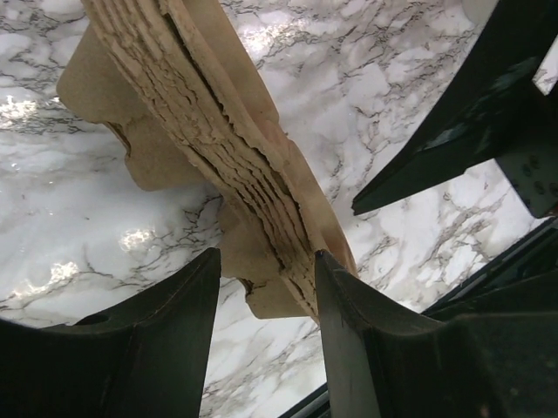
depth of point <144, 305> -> 8.4 cm
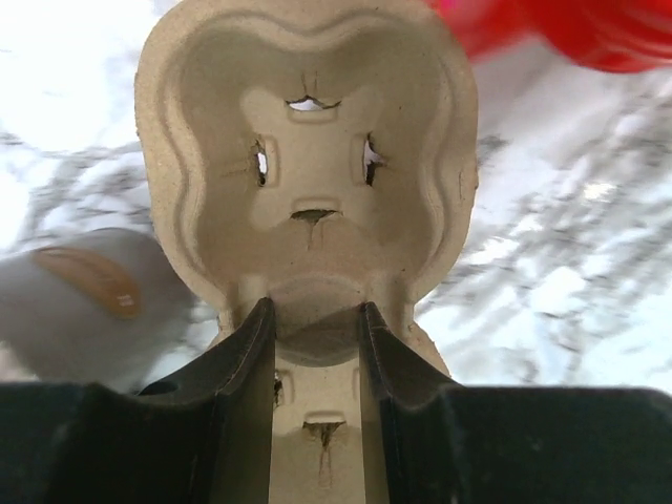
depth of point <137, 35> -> 26.5 cm
